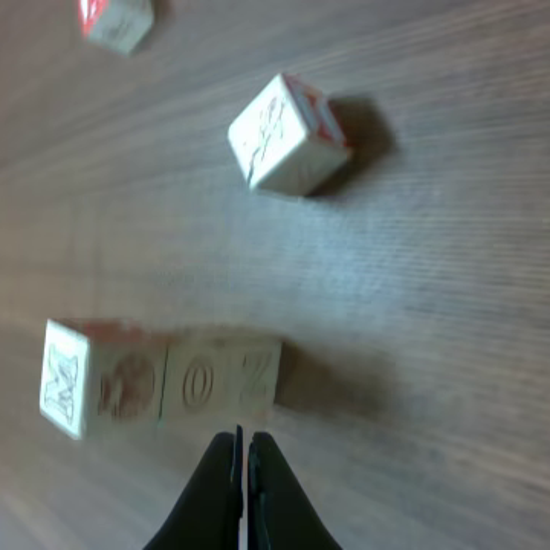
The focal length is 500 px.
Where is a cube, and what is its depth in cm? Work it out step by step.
Location: (287, 139)
Edges: (244, 176), (328, 104)
Size in pixels = sqrt((328 - 244)^2 + (176 - 104)^2) = 111 px
Actual size ≈ 4.1 cm
Distance = focal length * actual size / size in pixels = 500 * 4.1 / 111 = 18.5 cm
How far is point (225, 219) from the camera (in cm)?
23.9
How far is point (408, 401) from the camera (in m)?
0.171
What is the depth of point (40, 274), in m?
0.385
